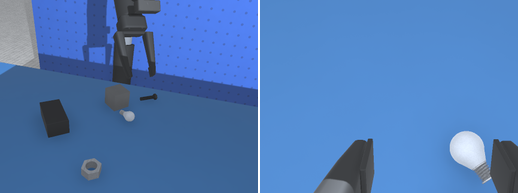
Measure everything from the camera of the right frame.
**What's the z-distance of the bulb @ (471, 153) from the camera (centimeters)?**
21.5 cm.

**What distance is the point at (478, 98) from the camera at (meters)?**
0.258 m.

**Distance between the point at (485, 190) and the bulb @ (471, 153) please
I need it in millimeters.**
34 mm.

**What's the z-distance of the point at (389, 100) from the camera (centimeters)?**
26.1 cm.

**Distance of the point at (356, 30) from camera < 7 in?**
No.

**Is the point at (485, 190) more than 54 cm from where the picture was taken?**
No.

